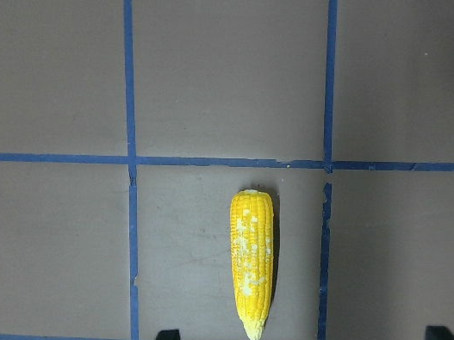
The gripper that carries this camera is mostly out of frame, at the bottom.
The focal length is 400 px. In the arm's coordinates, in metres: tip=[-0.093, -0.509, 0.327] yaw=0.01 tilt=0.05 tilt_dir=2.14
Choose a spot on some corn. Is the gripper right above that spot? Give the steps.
Corn: at (251, 213)
Going straight down, the gripper lands at: (286, 214)
Offset right in the picture ≈ -0.044 m
Offset up in the picture ≈ 0.008 m
Picture right, in the arm's axes = (cos(yaw), sin(yaw)) = (cos(0.01), sin(0.01)) = (1.000, 0.010)
Picture up, in the arm's axes = (-sin(yaw), cos(yaw)) = (-0.010, 1.000)
Move = offset right * picture right + offset up * picture up = -0.044 * (1.000, 0.010) + 0.008 * (-0.010, 1.000) = (-0.044, 0.008) m
Goal = tip + move = (-0.093, -0.509) + (-0.044, 0.008) = (-0.137, -0.501) m
Length of the move = sqrt((-0.044)^2 + 0.008^2) = 0.045 m
Lined up (within 0.02 m)? 0.045 >= 0.02, so no
